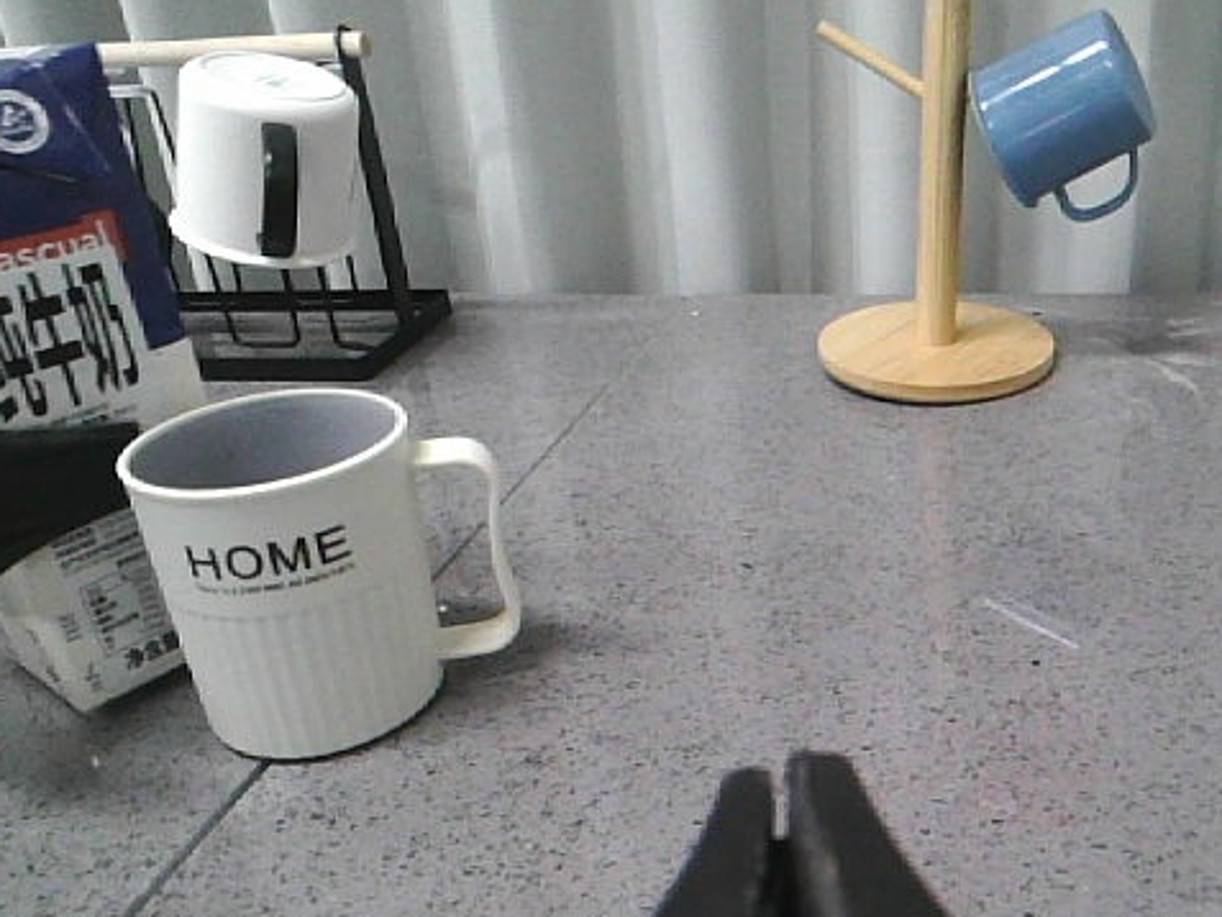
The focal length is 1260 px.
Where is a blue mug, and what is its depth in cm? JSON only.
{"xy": [1059, 108], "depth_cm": 58.3}
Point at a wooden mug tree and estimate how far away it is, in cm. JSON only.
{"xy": [928, 352], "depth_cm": 66.7}
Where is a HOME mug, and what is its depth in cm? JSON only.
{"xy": [275, 500], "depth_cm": 35.2}
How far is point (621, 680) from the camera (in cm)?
42.8
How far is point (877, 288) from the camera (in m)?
0.82
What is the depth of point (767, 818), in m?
0.10
